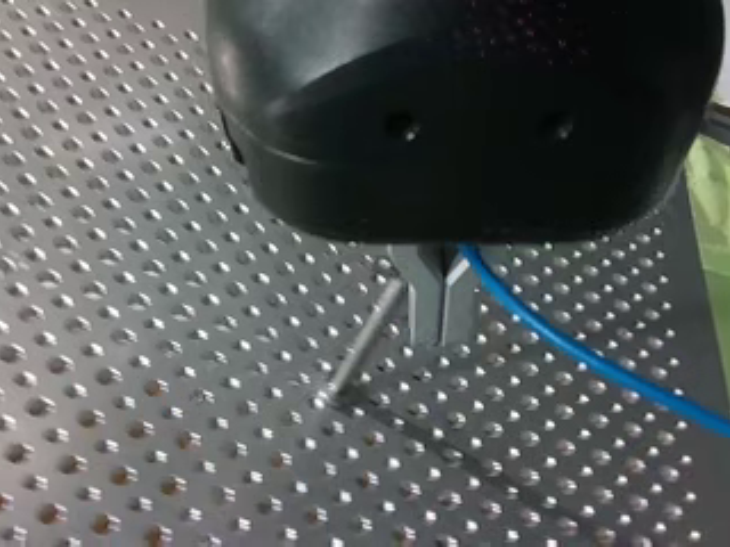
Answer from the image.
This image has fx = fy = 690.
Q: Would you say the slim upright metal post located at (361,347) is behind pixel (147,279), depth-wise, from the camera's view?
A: no
